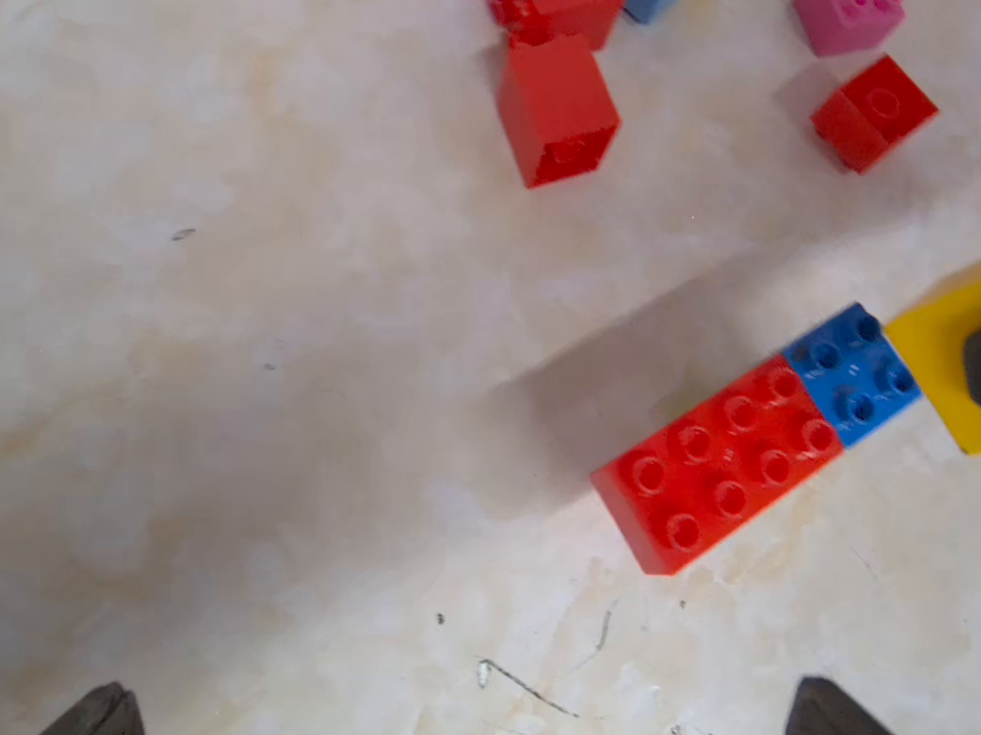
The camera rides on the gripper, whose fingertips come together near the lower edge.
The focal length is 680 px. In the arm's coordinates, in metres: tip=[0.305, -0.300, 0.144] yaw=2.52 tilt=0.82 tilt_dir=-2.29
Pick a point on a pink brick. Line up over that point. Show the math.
Pink brick: at (844, 1)
Where the gripper would land: (411, 654)
Gap right in the picture ~ 0.181 m
Gap up in the picture ~ 0.242 m
Picture right, in the arm's axes = (cos(yaw), sin(yaw)) = (cos(2.52), sin(2.52)) = (-0.813, 0.582)
Picture up, in the arm's axes = (-sin(yaw), cos(yaw)) = (-0.582, -0.813)
Move = gap right * picture right + gap up * picture up = 0.181 * (-0.813, 0.582) + 0.242 * (-0.582, -0.813) = (-0.288, -0.091) m
Goal = tip + move = (0.305, -0.300) + (-0.288, -0.091) = (0.017, -0.391) m
Distance to move = sqrt((-0.288)**2 + (-0.091)**2) = 0.302 m
Lined up already (within 0.02 m)? 0.302 >= 0.02, so no
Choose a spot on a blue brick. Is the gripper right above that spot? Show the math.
Blue brick: at (858, 379)
Where the gripper would land: (411, 654)
Gap right in the picture ~ 0.128 m
Gap up in the picture ~ 0.072 m
Picture right, in the arm's axes = (cos(yaw), sin(yaw)) = (cos(2.52), sin(2.52)) = (-0.813, 0.582)
Picture up, in the arm's axes = (-sin(yaw), cos(yaw)) = (-0.582, -0.813)
Move = gap right * picture right + gap up * picture up = 0.128 * (-0.813, 0.582) + 0.072 * (-0.582, -0.813) = (-0.146, 0.016) m
Goal = tip + move = (0.305, -0.300) + (-0.146, 0.016) = (0.159, -0.284) m
Distance to move = sqrt((-0.146)**2 + 0.016**2) = 0.147 m
Lined up (within 0.02 m)? 0.147 >= 0.02, so no
